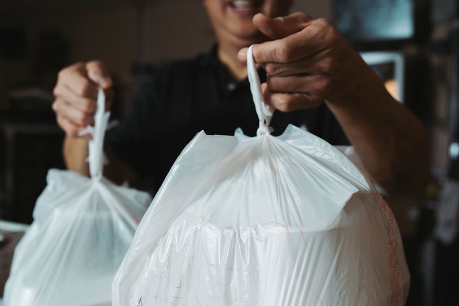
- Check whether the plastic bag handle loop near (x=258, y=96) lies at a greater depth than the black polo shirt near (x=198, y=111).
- No
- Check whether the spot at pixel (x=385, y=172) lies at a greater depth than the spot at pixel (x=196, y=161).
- Yes
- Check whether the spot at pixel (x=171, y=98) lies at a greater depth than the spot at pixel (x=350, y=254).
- Yes
